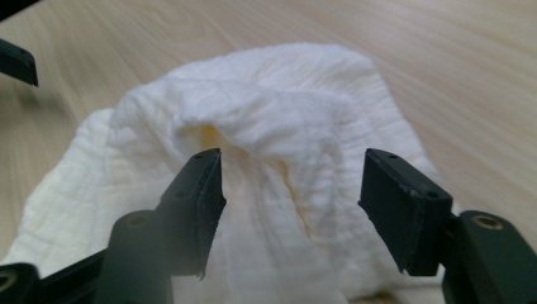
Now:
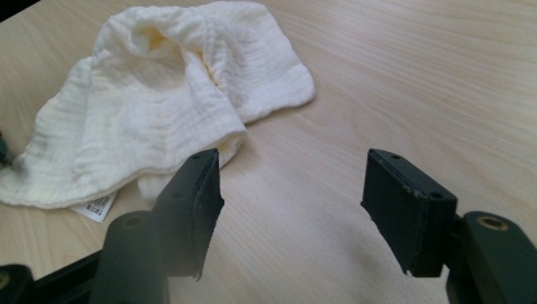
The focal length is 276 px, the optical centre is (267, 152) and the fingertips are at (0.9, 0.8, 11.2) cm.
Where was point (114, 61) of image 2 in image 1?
[141, 147]
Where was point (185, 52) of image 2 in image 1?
[259, 163]
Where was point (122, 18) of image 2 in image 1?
[158, 96]
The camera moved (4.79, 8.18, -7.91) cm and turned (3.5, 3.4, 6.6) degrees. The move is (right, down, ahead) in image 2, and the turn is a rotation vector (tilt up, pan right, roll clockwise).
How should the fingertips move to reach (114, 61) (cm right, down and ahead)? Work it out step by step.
Same point in image 1: (141, 147)
Lens distortion: small
With the camera's turn undone = (141, 147) rotated by (-3.5, -3.4, -6.6) degrees = (122, 180)
Disparity in y = 180 - 61 = 119 px
Pixels from centre = 180 - 152 = 28 px
Depth = (focal length * move down - pixels from centre * move ahead) / disparity = (276 * 8.18 - 28 * (-7.91)) / 119 = (2257.68 - (-221.48)) / 119 = 2479.16 / 119 = 20.8 cm
Right of the camera ~ -11.6 cm
Down from the camera ~ -7.0 cm
Offset = (right, down, depth) - fingertips = (-11.6, -7.0, 20.8) - (0.9, 0.8, 11.2) = (-12.5, -7.8, 9.6) cm
Between the fingers? no
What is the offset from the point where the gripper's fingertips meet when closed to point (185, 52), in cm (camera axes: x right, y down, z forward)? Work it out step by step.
Same point in image 1: (259, 163)
Lens distortion: small
With the camera's turn undone = (259, 163) rotated by (-3.5, -3.4, -6.6) degrees = (245, 182)
Disparity in y = 182 - 52 = 130 px
Pixels from centre = 182 - 152 = 30 px
Depth = (focal length * move down - pixels from centre * move ahead) / disparity = (276 * 8.18 - 30 * (-7.91)) / 130 = (2257.68 - (-237.3)) / 130 = 2494.98 / 130 = 19.2 cm
Right of the camera = (x - centre x) * depth / focal length = (185 - 267) * 19.2 / 276 = -5.7 cm
Down from the camera = (y - centre y) * depth / focal length = (52 - 152) * 19.2 / 276 = -7.0 cm
Offset = (right, down, depth) - fingertips = (-5.7, -7.0, 19.2) - (0.9, 0.8, 11.2) = (-6.6, -7.8, 8.0) cm
Between the fingers? no
